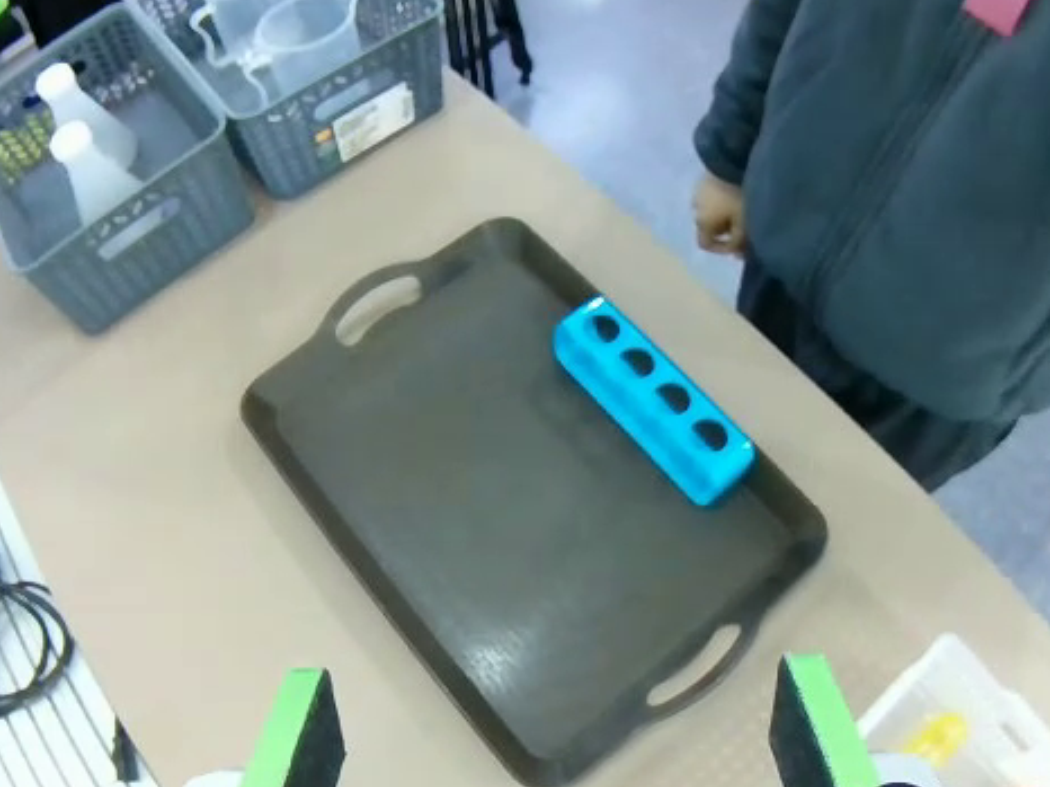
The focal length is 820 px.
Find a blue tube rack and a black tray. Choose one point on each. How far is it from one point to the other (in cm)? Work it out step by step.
Blue tube rack: pixel (650, 404), depth ≈ 57.7 cm
Black tray: pixel (499, 569), depth ≈ 58.9 cm
Gap across the image ≈ 16.0 cm
Depth gap = 58.9 − 57.7 = 1.2 cm
Distance = √(gap across the image² + depth gap²) = √(16.0² + 1.2²) = 16.0 cm
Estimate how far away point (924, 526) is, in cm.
59.6
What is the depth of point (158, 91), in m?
0.804
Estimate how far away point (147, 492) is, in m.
0.623
